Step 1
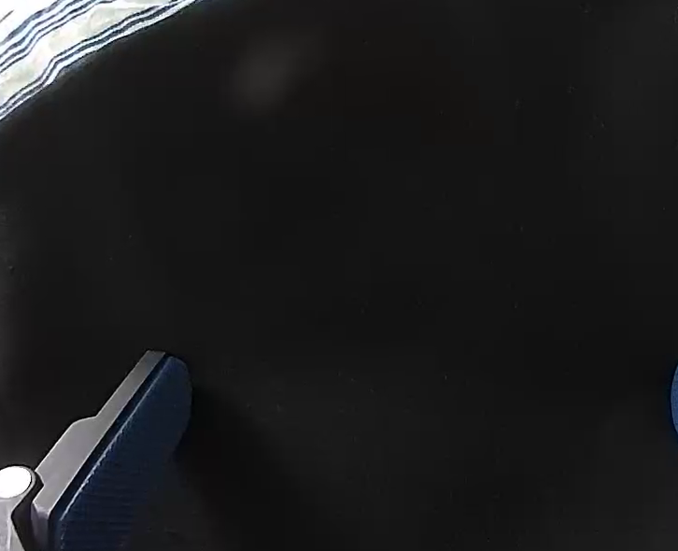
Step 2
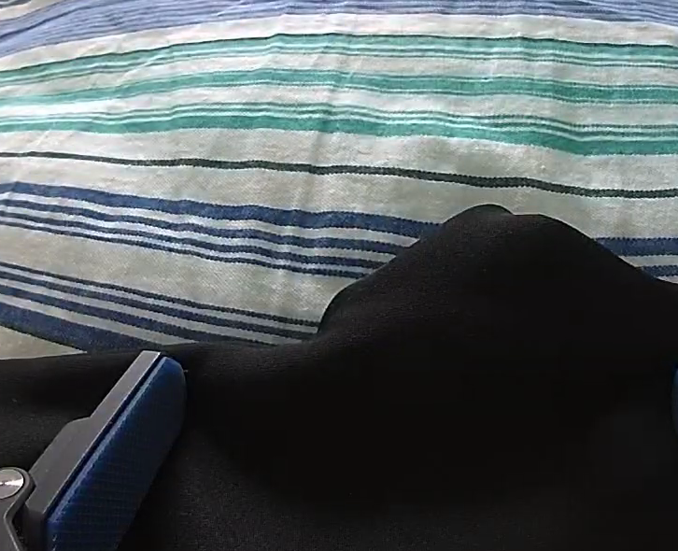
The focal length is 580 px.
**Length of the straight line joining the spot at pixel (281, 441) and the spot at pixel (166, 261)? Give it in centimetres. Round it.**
about 6 cm

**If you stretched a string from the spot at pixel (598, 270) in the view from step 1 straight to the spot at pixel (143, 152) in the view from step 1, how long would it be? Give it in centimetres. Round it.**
about 11 cm

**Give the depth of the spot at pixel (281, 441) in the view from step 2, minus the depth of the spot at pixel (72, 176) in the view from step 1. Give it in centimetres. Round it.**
-3 cm

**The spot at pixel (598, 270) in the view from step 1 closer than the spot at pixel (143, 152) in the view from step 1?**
yes

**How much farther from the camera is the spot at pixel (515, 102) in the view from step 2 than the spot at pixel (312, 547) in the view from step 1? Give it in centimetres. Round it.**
4 cm

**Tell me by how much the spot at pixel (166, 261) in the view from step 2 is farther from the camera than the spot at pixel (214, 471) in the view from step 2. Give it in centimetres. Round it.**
about 4 cm

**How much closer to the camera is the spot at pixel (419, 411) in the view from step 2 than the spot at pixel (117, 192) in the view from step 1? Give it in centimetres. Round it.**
3 cm

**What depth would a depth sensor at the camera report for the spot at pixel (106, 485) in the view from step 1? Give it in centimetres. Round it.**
about 9 cm

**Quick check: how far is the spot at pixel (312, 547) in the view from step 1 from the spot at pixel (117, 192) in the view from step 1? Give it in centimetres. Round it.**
about 9 cm

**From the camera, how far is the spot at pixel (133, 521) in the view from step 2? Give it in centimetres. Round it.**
about 10 cm

